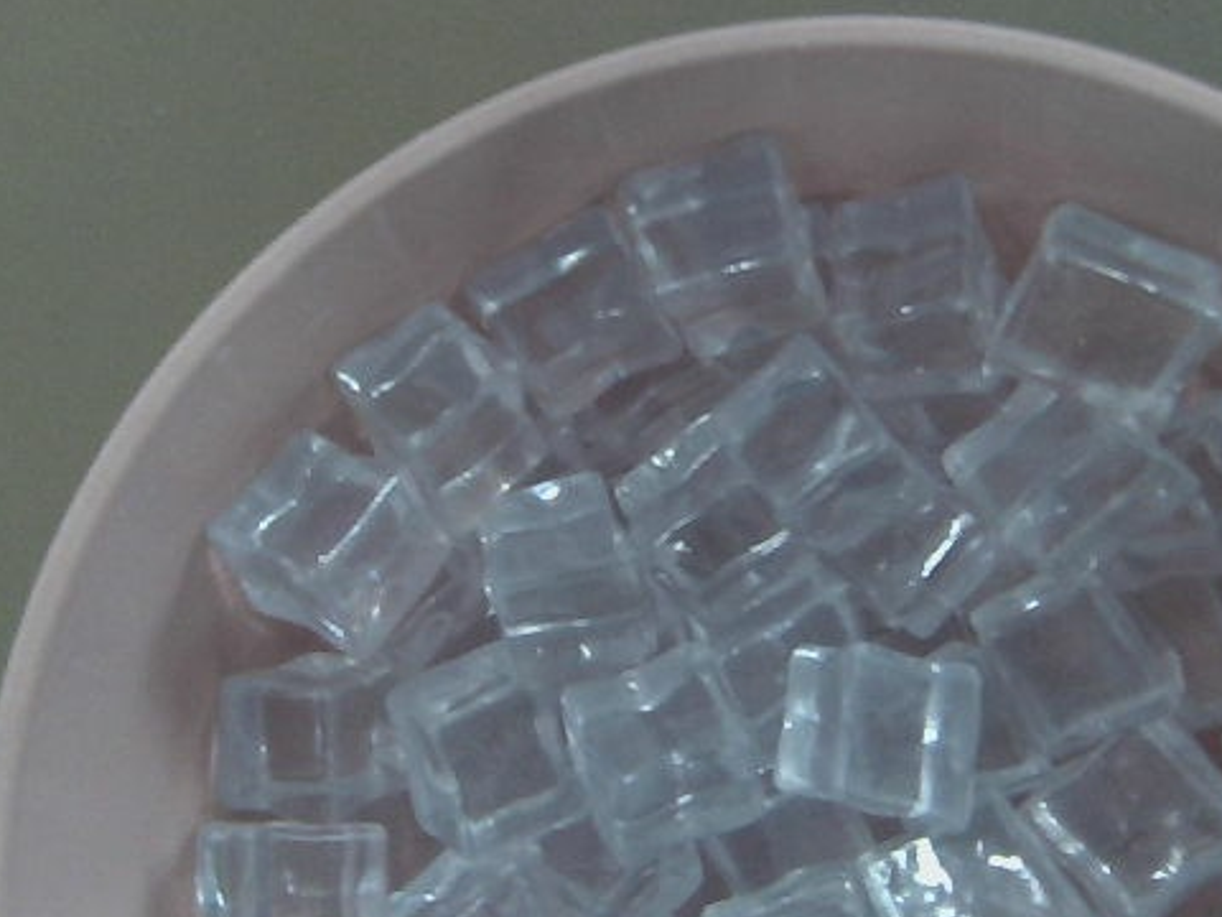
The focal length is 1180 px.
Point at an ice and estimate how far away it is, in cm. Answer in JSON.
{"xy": [882, 724], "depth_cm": 17.2}
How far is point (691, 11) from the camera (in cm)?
23.4
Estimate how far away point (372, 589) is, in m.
0.166
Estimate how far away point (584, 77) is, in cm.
13.4
